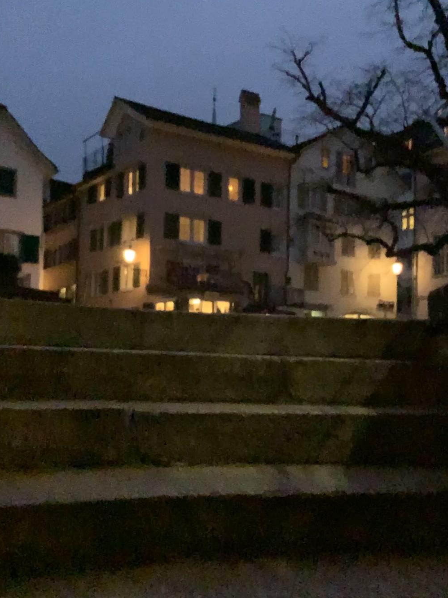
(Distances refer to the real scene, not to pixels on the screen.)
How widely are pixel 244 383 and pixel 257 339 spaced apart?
355 mm

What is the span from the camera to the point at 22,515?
61.4 inches

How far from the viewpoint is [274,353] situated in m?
2.66

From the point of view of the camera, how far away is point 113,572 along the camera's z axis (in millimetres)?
1636

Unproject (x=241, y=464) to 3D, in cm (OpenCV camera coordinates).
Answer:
(5, 46, 199)

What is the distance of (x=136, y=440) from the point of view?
78.4 inches

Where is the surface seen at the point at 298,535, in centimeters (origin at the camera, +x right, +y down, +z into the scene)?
(18, 59, 177)

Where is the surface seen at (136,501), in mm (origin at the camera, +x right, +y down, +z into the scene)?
(-201, 467, 1664)

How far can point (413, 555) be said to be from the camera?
5.87 ft

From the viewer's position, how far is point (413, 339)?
9.26ft

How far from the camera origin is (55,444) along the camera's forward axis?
189 centimetres

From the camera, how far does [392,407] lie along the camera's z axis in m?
2.39

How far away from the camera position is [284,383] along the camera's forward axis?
2468mm
